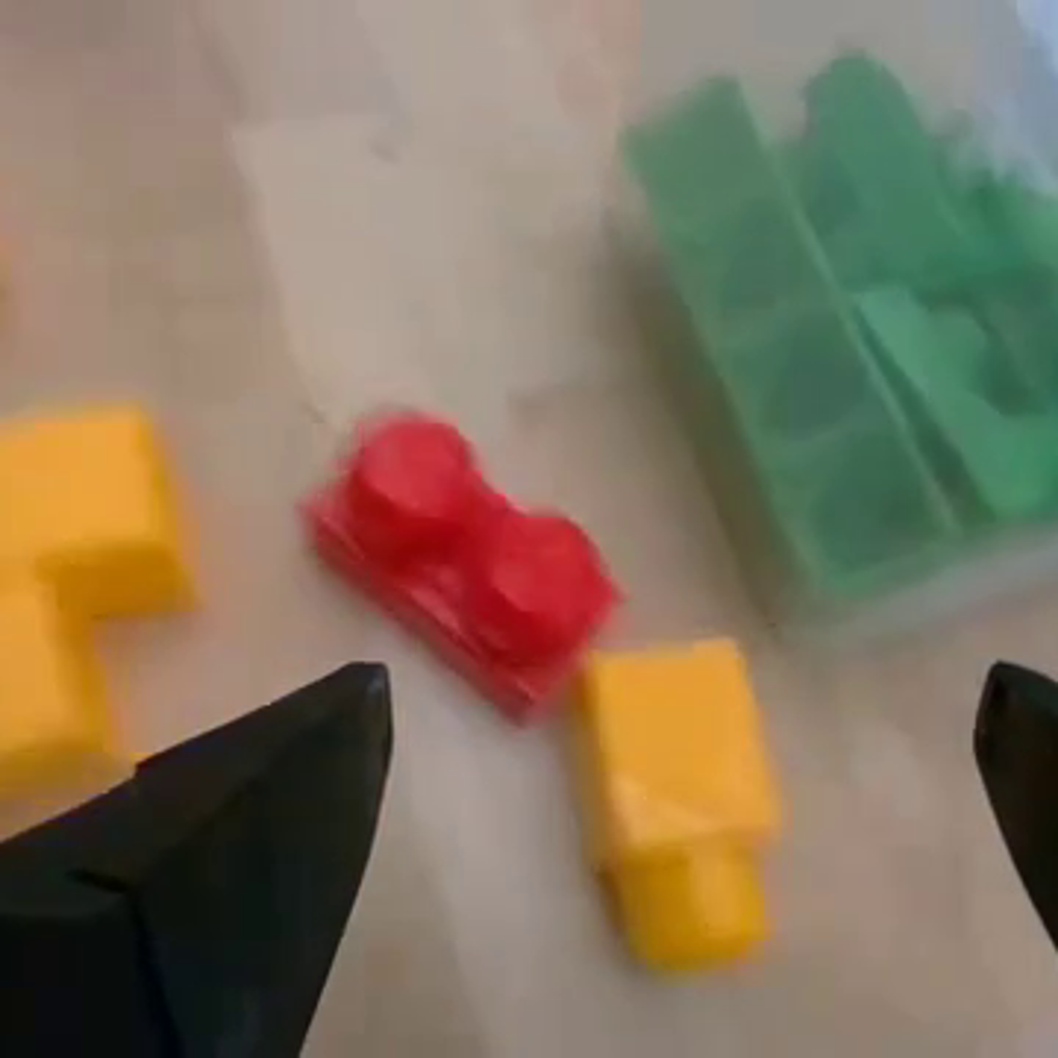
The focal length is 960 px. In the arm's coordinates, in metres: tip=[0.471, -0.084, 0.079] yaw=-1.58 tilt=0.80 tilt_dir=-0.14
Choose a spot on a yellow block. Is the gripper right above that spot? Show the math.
Yellow block: at (668, 771)
Where the gripper would land: (617, 787)
Error right in the image ~ 0.009 m
Error up in the image ~ 0.003 m
Image right, in the arm's axes = (cos(yaw), sin(yaw)) = (cos(-1.58), sin(-1.58)) = (-0.009, -1.000)
Image up, in the arm's axes = (-sin(yaw), cos(yaw)) = (1.000, -0.009)
Move = error right * image right + error up * image up = 0.009 * (-0.009, -1.000) + 0.003 * (1.000, -0.009) = (0.003, -0.009) m
New position = tip + move = (0.471, -0.084) + (0.003, -0.009) = (0.474, -0.093) m
Distance to move = sqrt(0.003**2 + (-0.009)**2) = 0.009 m
Lined up (within 0.02 m)? 0.009 < 0.02, so yes
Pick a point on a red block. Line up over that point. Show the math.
Red block: at (465, 565)
Where the gripper would land: (617, 787)
Error right in the image ~ -0.027 m
Error up in the image ~ 0.041 m
Image right, in the arm's axes = (cos(yaw), sin(yaw)) = (cos(-1.58), sin(-1.58)) = (-0.009, -1.000)
Image up, in the arm's axes = (-sin(yaw), cos(yaw)) = (1.000, -0.009)
Move = error right * image right + error up * image up = -0.027 * (-0.009, -1.000) + 0.041 * (1.000, -0.009) = (0.041, 0.027) m
New position = tip + move = (0.471, -0.084) + (0.041, 0.027) = (0.512, -0.057) m
Distance to move = sqrt(0.041**2 + 0.027**2) = 0.049 m
Lined up before the move (within 0.02 m)? 0.049 >= 0.02, so no
